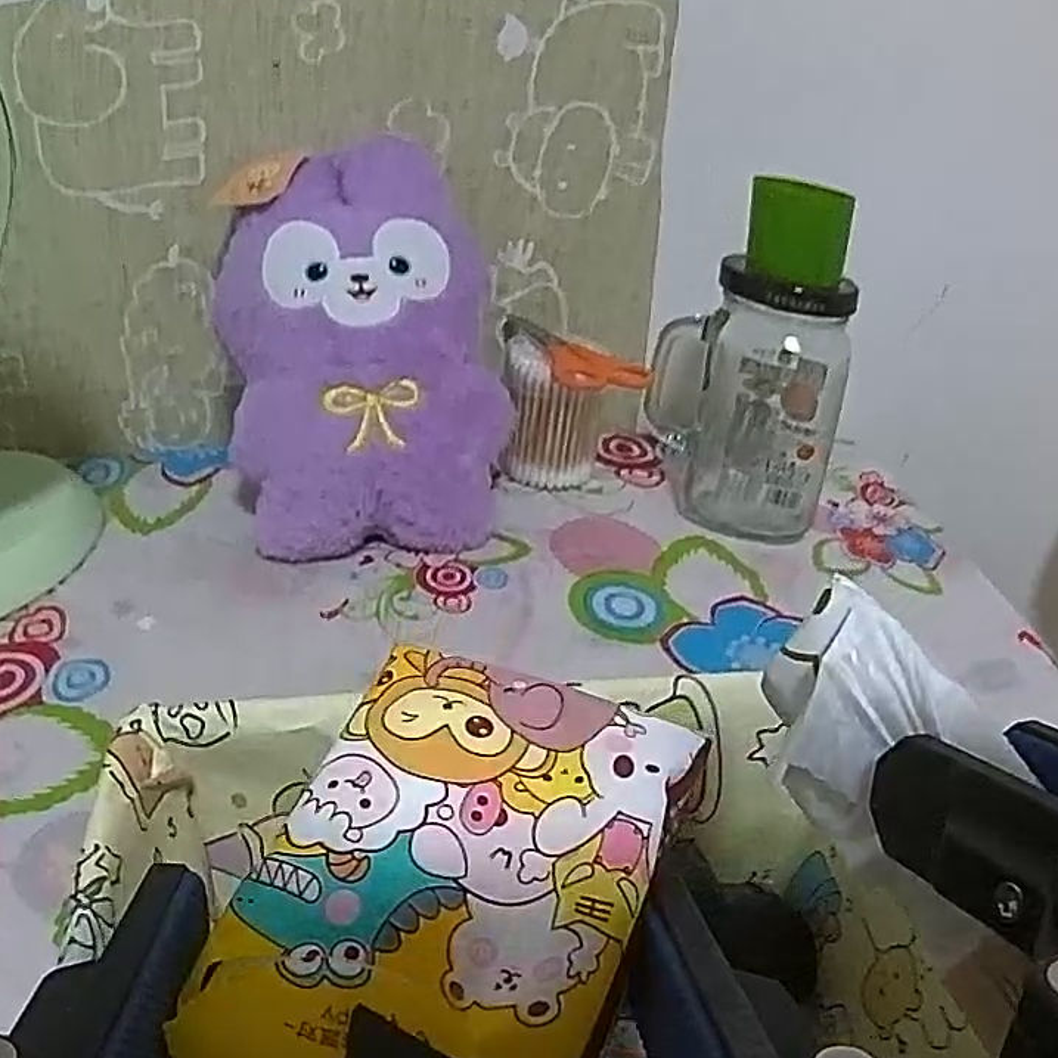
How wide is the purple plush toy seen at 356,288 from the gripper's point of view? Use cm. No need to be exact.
12
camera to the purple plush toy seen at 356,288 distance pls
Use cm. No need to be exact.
40
